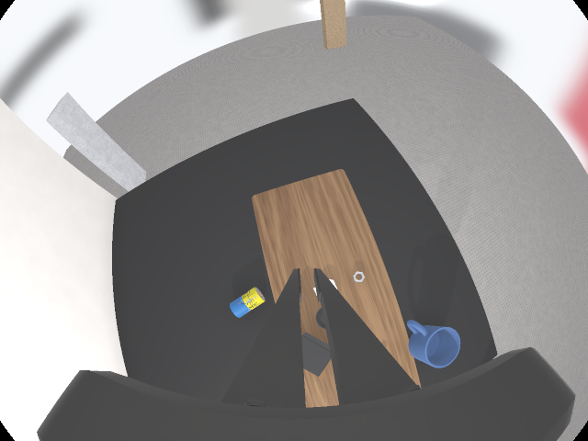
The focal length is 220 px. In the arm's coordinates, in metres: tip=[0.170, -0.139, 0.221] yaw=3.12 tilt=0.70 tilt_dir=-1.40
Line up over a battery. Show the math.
Battery: pixel (247, 302)
Spot straight below the gripper: (320, 297)
Gap right in the image: about -0.130 m
Gap up in the image: about -0.012 m
Image right, in the arm's axes = (cos(yaw), sin(yaw)) = (cos(3.12), sin(3.12)) = (-1.000, 0.022)
Image up, in the arm's axes = (-sin(yaw), cos(yaw)) = (-0.022, -1.000)
Move = gap right * image right + gap up * image up = -0.130 * (-1.000, 0.022) + (-0.012) * (-0.022, -1.000) = (0.130, 0.009) m
Goal = tip + move = (0.170, -0.139) + (0.130, 0.009) = (0.300, -0.130) m
Length of the move = sqrt(0.130^2 + 0.009^2) = 0.130 m
Lined up to begin with (within 0.02 m)? 0.130 >= 0.02, so no
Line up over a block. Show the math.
Block: pixel (314, 354)
Spot straight below the gripper: (320, 297)
Gap right in the image: about -0.009 m
Gap up in the image: about -0.097 m
Image right, in the arm's axes = (cos(yaw), sin(yaw)) = (cos(3.12), sin(3.12)) = (-1.000, 0.022)
Image up, in the arm's axes = (-sin(yaw), cos(yaw)) = (-0.022, -1.000)
Move = gap right * image right + gap up * image up = -0.009 * (-1.000, 0.022) + (-0.097) * (-0.022, -1.000) = (0.011, 0.097) m
Goal = tip + move = (0.170, -0.139) + (0.011, 0.097) = (0.181, -0.042) m
Length of the move = sqrt(0.011^2 + 0.097^2) = 0.098 m
Lined up to begin with (within 0.02 m)? 0.098 >= 0.02, so no
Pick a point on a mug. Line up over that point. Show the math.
Mug: pixel (437, 346)
Spot straight below the gripper: (320, 297)
Gap right in the image: about 0.227 m
Gap up in the image: about -0.123 m
Image right, in the arm's axes = (cos(yaw), sin(yaw)) = (cos(3.12), sin(3.12)) = (-1.000, 0.022)
Image up, in the arm's axes = (-sin(yaw), cos(yaw)) = (-0.022, -1.000)
Move = gap right * image right + gap up * image up = 0.227 * (-1.000, 0.022) + (-0.123) * (-0.022, -1.000) = (-0.224, 0.128) m
Goal = tip + move = (0.170, -0.139) + (-0.224, 0.128) = (-0.054, -0.011) m
Length of the move = sqrt((-0.224)^2 + 0.128^2) = 0.258 m
Lined up to begin with (within 0.02 m)? 0.258 >= 0.02, so no
